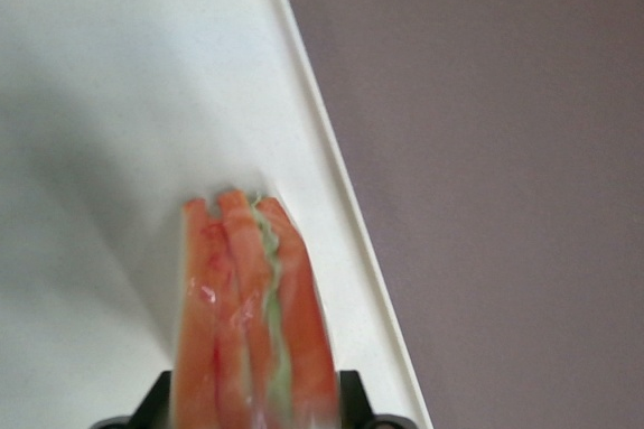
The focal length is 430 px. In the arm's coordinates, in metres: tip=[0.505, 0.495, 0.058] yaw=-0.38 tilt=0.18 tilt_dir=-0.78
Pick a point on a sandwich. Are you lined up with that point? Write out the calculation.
Sandwich: pixel (253, 327)
Where the gripper would land: (263, 386)
Gap right in the picture ≈ -0.003 m
Gap up in the picture ≈ 0.027 m
Picture right, in the arm's axes = (cos(yaw), sin(yaw)) = (cos(-0.38), sin(-0.38)) = (0.929, -0.371)
Picture up, in the arm's axes = (-sin(yaw), cos(yaw)) = (0.371, 0.929)
Move = gap right * picture right + gap up * picture up = -0.003 * (0.929, -0.371) + 0.027 * (0.371, 0.929) = (0.007, 0.026) m
Target = tip + move = (0.505, 0.495) + (0.007, 0.026) = (0.512, 0.521) m
Distance to move = sqrt(0.007^2 + 0.026^2) = 0.027 m
Lined up (within 0.02 m)? 0.027 >= 0.02, so no
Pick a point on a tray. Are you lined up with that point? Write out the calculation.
Tray: pixel (63, 170)
Where the gripper would land: (263, 386)
Gap right in the picture ≈ -0.080 m
Gap up in the picture ≈ 0.076 m
Picture right, in the arm's axes = (cos(yaw), sin(yaw)) = (cos(-0.38), sin(-0.38)) = (0.929, -0.371)
Picture up, in the arm's axes = (-sin(yaw), cos(yaw)) = (0.371, 0.929)
Move = gap right * picture right + gap up * picture up = -0.080 * (0.929, -0.371) + 0.076 * (0.371, 0.929) = (-0.046, 0.100) m
Target = tip + move = (0.505, 0.495) + (-0.046, 0.100) = (0.459, 0.595) m
Distance to move = sqrt((-0.046)^2 + 0.100^2) = 0.110 m
Lined up (within 0.02 m)? 0.110 >= 0.02, so no
